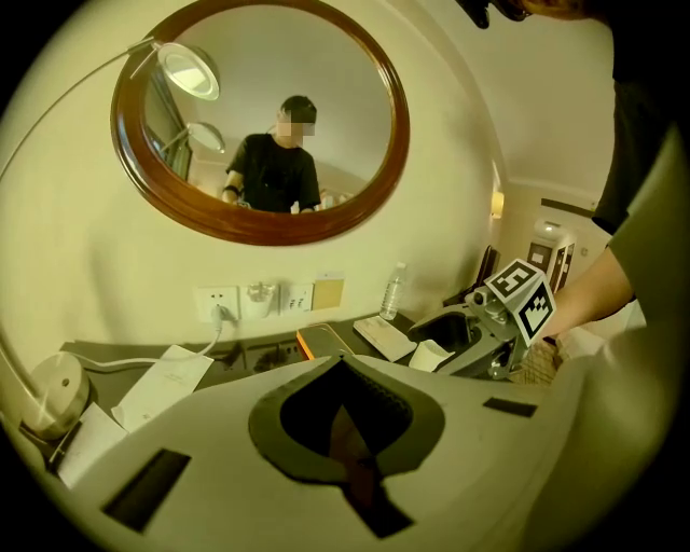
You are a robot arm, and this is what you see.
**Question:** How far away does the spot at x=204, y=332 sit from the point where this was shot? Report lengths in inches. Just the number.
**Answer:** 12.2

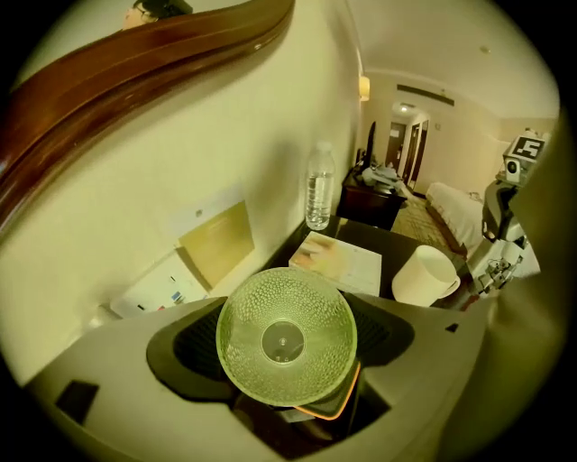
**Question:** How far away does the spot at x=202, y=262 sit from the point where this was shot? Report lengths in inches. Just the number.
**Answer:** 5.9

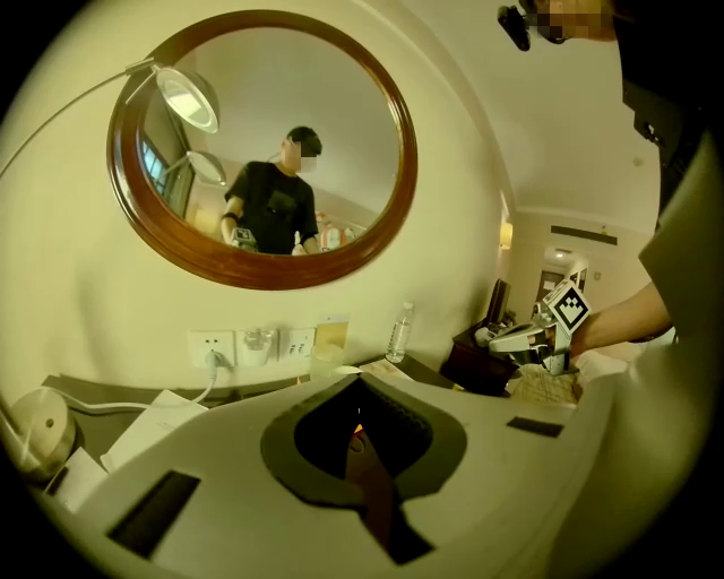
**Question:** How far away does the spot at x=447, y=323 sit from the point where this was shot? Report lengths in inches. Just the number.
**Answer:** 39.7

